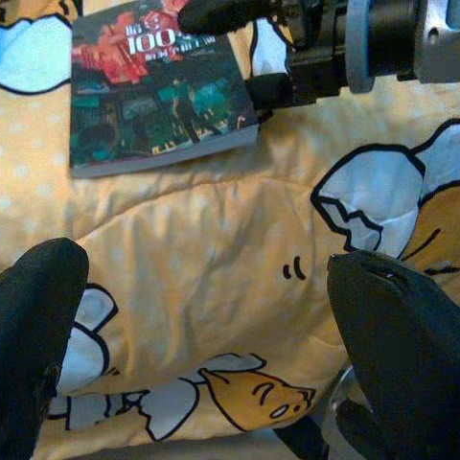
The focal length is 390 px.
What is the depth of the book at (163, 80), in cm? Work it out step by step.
Actual span ≈ 13.8 cm
Opposite edges: (72, 98), (237, 66)
Apparent span = sqrt((237 - 72)^2 + (98 - 66)^2) = 168 px
Depth = focal length * actual span / apparent span = 390 * 13.8 / 168 = 32.0 cm
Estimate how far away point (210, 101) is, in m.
0.301
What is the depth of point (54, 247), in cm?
8.9
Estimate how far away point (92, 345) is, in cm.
32.9
